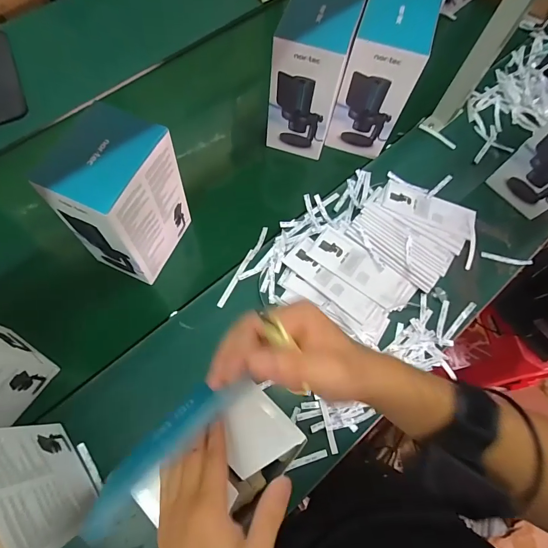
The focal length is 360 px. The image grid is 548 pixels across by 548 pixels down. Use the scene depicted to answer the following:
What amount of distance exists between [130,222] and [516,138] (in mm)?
812

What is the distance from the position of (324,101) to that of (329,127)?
10.7cm

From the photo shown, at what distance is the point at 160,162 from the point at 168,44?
885mm

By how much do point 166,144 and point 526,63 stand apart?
905 mm

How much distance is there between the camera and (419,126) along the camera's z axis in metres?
0.813

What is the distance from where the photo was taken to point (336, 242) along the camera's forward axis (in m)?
0.672

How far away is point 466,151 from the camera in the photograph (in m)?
0.794

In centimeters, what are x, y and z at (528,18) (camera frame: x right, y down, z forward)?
(63.0, -63.4, 94.9)

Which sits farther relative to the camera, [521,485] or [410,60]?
[410,60]

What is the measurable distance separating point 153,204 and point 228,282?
0.191 meters

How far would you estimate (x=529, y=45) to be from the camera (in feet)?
2.989

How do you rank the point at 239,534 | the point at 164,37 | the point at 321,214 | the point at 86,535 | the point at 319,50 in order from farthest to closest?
the point at 164,37 > the point at 321,214 > the point at 319,50 > the point at 86,535 > the point at 239,534

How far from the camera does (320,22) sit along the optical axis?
572 mm

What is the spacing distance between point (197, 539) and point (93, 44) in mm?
1212

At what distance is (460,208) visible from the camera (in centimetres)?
72.2

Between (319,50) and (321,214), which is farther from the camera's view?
(321,214)

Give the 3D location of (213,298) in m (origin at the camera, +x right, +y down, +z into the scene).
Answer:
(-0.106, 0.042, 0.624)

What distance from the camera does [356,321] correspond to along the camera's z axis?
61.6 cm

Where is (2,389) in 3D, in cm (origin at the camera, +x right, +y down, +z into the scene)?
(-36.8, 15.6, 46.2)

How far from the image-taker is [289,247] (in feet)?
2.185

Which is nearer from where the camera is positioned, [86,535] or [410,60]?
[86,535]

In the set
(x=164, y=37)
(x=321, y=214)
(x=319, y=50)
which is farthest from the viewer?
(x=164, y=37)

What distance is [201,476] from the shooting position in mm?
285
